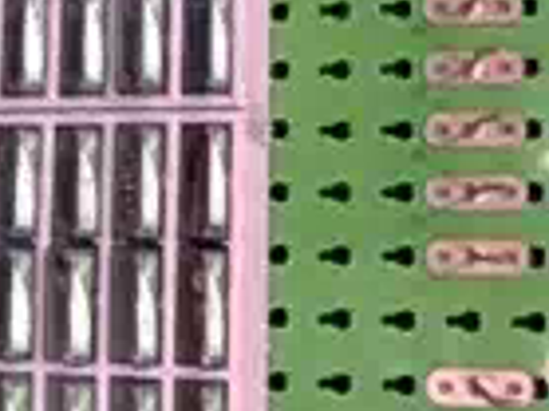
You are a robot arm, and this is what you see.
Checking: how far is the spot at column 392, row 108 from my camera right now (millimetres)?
687mm
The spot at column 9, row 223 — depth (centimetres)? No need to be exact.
55cm
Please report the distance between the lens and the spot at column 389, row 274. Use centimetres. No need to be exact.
68cm
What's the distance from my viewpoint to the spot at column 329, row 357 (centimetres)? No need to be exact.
68cm
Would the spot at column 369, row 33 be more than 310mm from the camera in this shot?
yes
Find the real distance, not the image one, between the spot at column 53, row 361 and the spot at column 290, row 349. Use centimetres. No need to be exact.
21cm
